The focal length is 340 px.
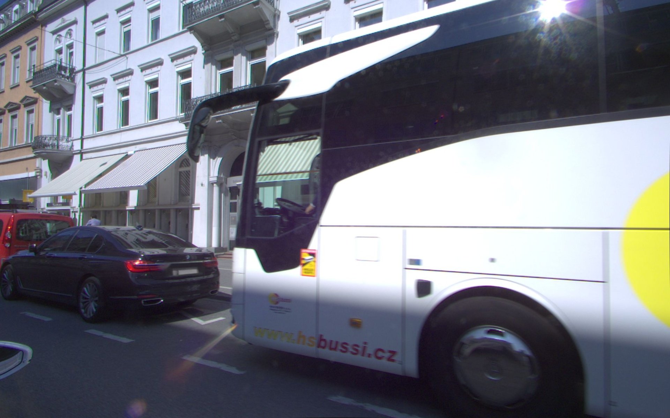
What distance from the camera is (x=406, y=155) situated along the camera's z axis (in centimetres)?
285

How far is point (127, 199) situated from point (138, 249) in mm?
15926

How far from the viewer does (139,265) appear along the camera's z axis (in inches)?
201

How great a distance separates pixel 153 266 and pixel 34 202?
956 inches

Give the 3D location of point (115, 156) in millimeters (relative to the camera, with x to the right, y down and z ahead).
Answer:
(-11639, -3019, 18151)

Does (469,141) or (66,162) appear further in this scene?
(66,162)

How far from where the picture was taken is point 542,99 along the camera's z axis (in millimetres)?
2424

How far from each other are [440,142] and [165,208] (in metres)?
16.9

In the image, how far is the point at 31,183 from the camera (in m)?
22.8

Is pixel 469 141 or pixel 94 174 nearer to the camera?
pixel 469 141

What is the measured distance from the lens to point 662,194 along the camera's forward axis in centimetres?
213

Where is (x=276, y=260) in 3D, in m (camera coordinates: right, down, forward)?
(-0.59, 0.43, 3.43)

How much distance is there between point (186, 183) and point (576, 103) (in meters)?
17.2

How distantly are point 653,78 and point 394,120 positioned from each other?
1.63m

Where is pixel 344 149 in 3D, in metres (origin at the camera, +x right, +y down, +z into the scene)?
(0.08, -0.57, 3.10)

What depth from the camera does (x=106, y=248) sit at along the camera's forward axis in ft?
18.2

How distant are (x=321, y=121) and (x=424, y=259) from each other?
151cm

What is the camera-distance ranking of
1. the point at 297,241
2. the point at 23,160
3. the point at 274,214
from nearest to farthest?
the point at 297,241, the point at 274,214, the point at 23,160

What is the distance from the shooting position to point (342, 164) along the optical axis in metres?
3.12

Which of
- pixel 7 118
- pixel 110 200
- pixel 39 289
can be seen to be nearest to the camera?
pixel 39 289

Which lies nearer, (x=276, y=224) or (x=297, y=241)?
(x=297, y=241)

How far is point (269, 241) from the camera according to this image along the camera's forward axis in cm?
342

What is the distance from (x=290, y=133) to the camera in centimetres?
334
